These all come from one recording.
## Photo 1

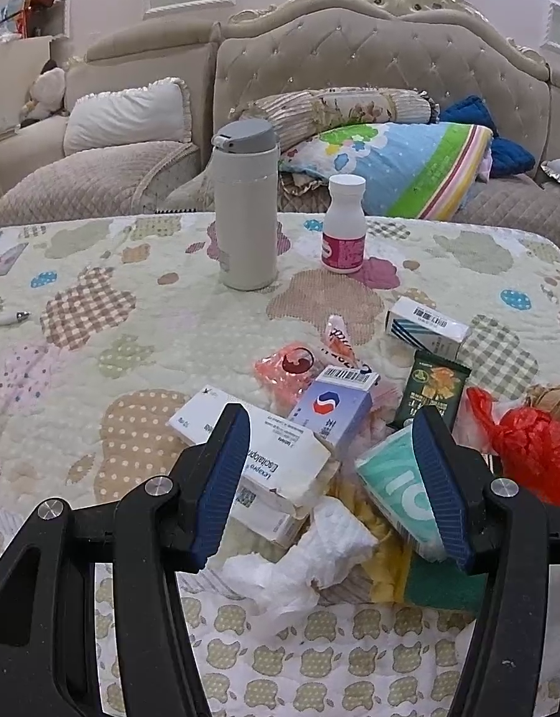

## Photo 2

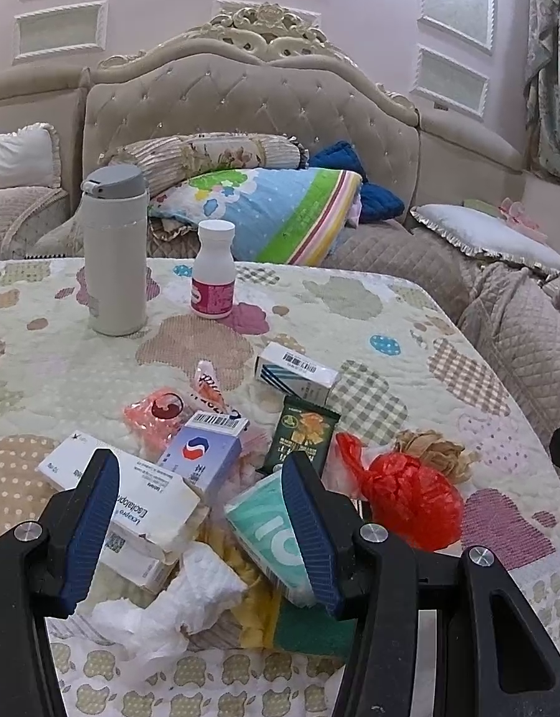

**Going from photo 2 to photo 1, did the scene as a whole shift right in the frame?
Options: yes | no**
yes

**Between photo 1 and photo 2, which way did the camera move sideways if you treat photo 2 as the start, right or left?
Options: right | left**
left

